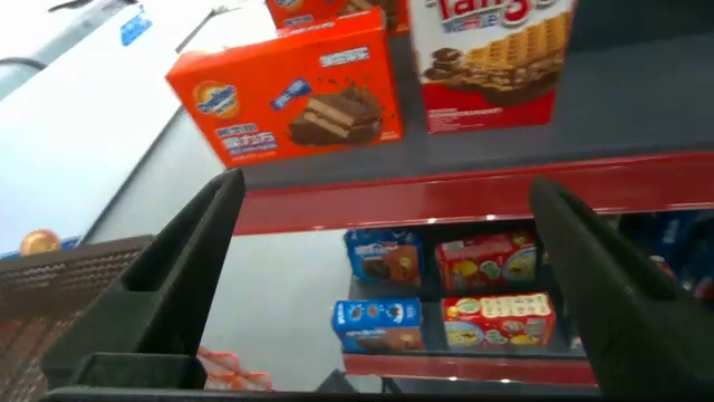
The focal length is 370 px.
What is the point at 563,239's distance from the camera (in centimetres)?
10.3

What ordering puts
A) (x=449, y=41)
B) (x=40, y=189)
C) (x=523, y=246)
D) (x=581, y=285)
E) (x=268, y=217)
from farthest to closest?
(x=40, y=189) → (x=523, y=246) → (x=268, y=217) → (x=449, y=41) → (x=581, y=285)

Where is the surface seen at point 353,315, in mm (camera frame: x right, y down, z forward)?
(-7, 170, 567)

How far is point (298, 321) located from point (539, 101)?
3.986 ft

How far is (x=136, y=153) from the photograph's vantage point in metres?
2.275

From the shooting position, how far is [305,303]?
4.454 feet

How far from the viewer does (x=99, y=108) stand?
82.18 inches

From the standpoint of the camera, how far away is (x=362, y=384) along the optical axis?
1.027 m

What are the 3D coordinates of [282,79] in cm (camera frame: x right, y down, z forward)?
(-5.3, -8.9, 26.2)

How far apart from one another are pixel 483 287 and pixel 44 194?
2085 mm

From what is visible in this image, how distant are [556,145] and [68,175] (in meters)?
2.304

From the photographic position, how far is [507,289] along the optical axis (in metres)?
0.610

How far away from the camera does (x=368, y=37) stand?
0.766 feet

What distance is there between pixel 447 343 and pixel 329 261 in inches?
35.93

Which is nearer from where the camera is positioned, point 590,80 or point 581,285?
point 581,285

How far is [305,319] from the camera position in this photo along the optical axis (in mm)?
1313

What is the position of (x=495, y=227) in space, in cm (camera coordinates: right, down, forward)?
(22.3, 3.6, 59.1)

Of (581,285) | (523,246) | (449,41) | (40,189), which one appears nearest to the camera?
(581,285)

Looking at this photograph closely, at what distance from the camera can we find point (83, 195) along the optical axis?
6.360ft

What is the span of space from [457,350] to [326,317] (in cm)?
79.6

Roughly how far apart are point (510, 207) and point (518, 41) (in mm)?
108

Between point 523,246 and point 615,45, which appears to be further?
point 523,246

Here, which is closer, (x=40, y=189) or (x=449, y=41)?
(x=449, y=41)
